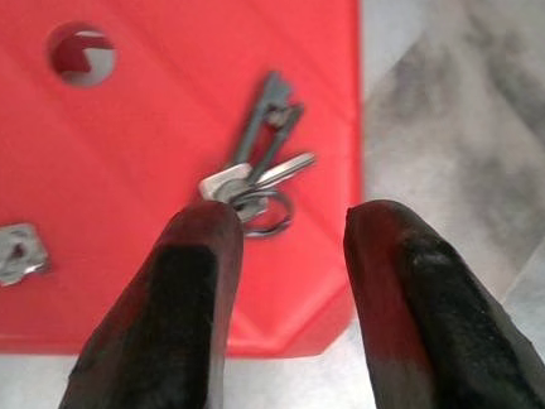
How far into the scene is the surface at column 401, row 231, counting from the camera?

Approx. 7.8 centimetres

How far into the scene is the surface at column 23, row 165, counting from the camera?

Approx. 22.5 centimetres

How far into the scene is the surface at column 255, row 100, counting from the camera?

Approx. 24.0 centimetres

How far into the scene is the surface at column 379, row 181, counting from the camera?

Approx. 71.1 centimetres

